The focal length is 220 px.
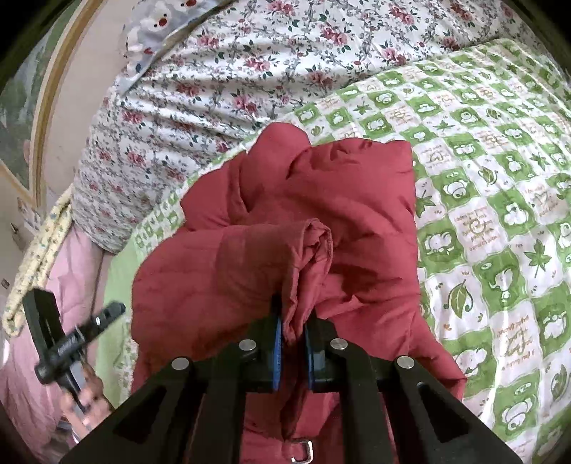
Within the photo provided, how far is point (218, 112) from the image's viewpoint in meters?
0.355

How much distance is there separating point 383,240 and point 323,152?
15.3 centimetres

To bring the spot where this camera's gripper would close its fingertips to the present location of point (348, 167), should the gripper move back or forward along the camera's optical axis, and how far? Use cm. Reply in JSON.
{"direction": "forward", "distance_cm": 2.6}

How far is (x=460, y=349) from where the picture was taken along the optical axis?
10.3 cm

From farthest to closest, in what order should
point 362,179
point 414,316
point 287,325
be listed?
point 362,179
point 414,316
point 287,325

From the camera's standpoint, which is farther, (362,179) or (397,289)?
(362,179)

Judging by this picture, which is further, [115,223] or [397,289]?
[115,223]

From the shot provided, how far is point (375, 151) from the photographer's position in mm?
164

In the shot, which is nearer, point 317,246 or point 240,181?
point 317,246

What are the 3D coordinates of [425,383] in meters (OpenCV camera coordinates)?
(0.045, 0.046, 0.052)

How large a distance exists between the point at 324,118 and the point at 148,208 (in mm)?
522

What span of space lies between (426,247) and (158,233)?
620 millimetres

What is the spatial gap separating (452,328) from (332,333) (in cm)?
10.4

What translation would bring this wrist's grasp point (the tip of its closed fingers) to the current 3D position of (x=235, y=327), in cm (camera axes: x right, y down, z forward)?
(-3.6, 1.7, 0.2)

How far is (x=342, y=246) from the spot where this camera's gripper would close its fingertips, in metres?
0.051

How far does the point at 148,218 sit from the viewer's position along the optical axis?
53.8 centimetres

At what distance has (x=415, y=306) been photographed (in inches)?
4.81

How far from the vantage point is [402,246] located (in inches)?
5.24

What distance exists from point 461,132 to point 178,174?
21.33 inches

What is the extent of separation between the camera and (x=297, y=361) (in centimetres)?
9.6

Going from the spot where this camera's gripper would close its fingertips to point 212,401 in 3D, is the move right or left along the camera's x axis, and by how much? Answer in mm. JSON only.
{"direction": "left", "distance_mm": 23}

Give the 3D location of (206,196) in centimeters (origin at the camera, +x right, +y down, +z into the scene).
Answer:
(-13.9, -8.1, 34.5)

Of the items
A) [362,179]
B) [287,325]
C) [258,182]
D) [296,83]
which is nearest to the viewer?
[287,325]

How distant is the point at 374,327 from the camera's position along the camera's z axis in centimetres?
11.6

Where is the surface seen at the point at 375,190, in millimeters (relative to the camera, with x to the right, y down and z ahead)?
(61, -38, 143)

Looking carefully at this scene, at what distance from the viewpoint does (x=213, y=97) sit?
0.329 m

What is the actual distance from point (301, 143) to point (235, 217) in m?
0.144
